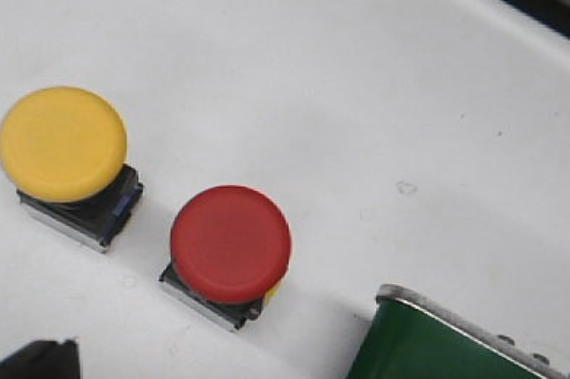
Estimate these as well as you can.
Moving the red button at (229,236) toward the yellow button at (60,136): is that a move to the left or to the right in this view? Answer: Left.
Does the red button at (229,236) stay within the width that fits between gripper fingers opened to 9 cm? Answer: Yes.
Relative to where the red button at (229,236) is in the frame, is the yellow button at (60,136) up or down? Answer: Up.
